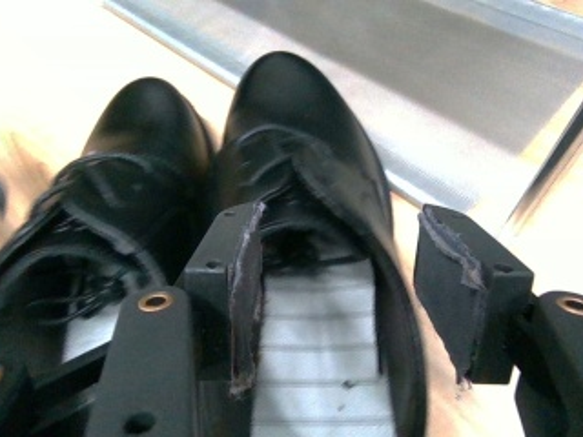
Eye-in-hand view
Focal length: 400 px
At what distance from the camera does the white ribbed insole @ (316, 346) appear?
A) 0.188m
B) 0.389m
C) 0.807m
A
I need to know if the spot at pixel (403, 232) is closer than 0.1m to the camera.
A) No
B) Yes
A
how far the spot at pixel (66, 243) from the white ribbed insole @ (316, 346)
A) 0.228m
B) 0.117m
B
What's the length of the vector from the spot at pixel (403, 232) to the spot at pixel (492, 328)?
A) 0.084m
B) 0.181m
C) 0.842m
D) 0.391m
B
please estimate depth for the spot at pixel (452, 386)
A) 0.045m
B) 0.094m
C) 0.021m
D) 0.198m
D
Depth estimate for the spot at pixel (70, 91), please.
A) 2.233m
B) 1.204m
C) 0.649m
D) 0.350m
D
